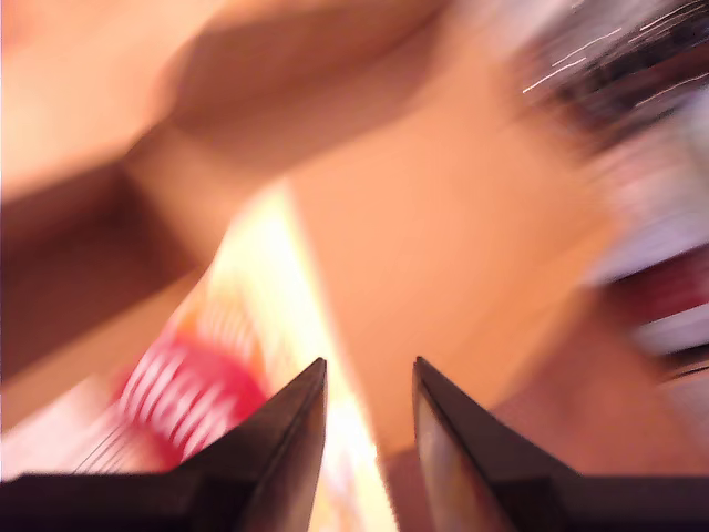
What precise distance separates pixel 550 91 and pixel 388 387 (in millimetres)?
258

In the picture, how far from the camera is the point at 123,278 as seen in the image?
0.927ft

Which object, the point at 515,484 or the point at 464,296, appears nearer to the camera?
the point at 515,484

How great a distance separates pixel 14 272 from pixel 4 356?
44mm

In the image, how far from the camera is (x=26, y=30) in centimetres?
30.8

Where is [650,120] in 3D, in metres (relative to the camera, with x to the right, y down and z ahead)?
(0.213, -0.110, 0.371)

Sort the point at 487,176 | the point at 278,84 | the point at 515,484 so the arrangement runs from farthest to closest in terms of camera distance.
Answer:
1. the point at 487,176
2. the point at 278,84
3. the point at 515,484

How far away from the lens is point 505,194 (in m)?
0.363

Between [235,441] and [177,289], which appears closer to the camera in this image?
[235,441]

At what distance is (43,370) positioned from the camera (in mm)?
250

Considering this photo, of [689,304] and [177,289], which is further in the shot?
[689,304]

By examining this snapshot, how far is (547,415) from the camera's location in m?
0.381

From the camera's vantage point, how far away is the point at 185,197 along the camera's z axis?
0.249 metres

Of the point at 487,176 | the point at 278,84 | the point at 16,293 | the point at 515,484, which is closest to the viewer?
the point at 515,484

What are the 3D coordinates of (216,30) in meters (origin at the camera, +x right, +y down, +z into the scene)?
(-0.065, -0.106, 0.224)

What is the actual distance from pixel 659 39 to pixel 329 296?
29.1 centimetres

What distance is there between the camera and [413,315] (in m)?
0.284

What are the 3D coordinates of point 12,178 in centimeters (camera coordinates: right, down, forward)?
(-15.0, -3.9, 21.6)

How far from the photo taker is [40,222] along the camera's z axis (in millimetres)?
252

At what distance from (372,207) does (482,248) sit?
0.273 feet

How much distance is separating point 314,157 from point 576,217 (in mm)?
194

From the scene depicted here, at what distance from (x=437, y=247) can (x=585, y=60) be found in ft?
0.655

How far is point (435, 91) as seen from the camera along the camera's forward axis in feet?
1.188
